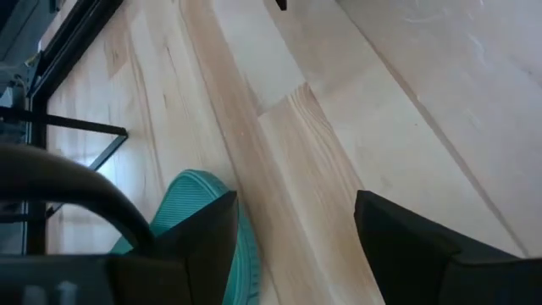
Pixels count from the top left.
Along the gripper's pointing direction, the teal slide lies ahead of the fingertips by seven centimetres.
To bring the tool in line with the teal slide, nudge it left.
